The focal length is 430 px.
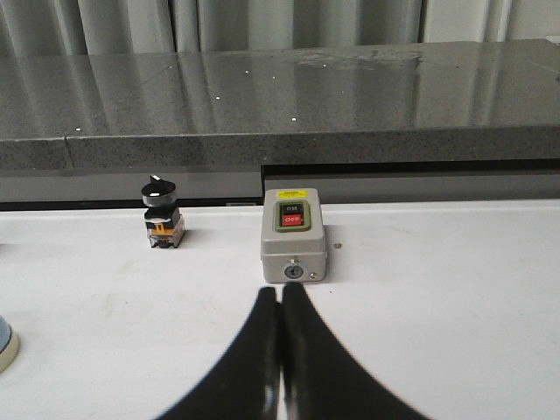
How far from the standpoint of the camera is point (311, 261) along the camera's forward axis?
1.263 ft

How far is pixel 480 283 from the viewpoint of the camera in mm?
389

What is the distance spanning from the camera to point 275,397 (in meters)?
0.068

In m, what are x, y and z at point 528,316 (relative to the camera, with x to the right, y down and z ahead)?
(0.203, 0.094, 0.351)

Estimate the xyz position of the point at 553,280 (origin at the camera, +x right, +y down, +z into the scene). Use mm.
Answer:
(248, 72, 390)

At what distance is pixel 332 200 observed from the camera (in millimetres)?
541

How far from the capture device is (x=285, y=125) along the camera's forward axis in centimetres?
51.0

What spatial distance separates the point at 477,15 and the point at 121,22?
0.823 m

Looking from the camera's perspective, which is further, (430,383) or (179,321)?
(179,321)

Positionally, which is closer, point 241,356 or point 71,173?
point 241,356

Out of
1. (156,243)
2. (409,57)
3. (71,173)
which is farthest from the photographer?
(409,57)

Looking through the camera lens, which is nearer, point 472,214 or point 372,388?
point 372,388

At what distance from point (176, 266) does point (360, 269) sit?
0.182m

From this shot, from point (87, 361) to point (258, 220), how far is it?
23.6cm

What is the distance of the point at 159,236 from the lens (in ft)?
1.490

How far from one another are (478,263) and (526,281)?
42 millimetres

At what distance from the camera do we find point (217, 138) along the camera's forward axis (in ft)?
1.608

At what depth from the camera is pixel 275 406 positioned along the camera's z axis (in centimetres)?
6.3

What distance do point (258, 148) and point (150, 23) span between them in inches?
26.32

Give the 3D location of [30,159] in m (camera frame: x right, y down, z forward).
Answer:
(-0.290, -0.047, 0.510)

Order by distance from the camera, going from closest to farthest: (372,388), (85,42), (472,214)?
(372,388), (472,214), (85,42)

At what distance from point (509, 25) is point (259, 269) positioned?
901 mm

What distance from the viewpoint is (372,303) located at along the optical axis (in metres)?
0.372
